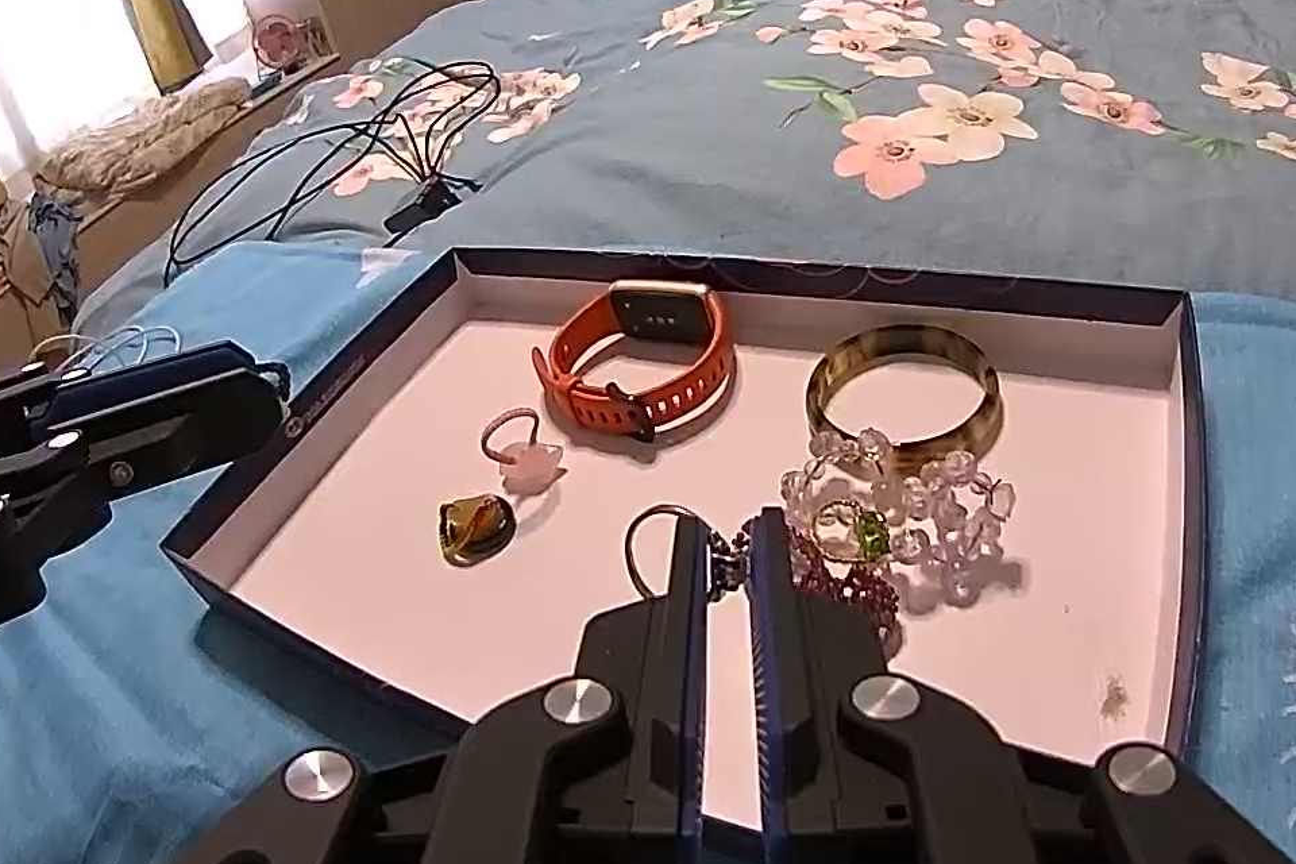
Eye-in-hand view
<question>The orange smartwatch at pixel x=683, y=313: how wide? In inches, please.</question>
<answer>Close to 2.7 in.</answer>
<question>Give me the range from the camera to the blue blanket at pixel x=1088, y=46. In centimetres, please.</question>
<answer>Depth: 70.5 cm.</answer>
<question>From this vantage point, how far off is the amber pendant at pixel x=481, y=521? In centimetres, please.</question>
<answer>24.8 cm or so.</answer>
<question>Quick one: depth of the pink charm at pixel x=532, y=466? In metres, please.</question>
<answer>It's 0.268 m away.</answer>
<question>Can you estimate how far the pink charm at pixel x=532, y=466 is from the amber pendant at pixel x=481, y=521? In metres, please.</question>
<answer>~0.028 m</answer>
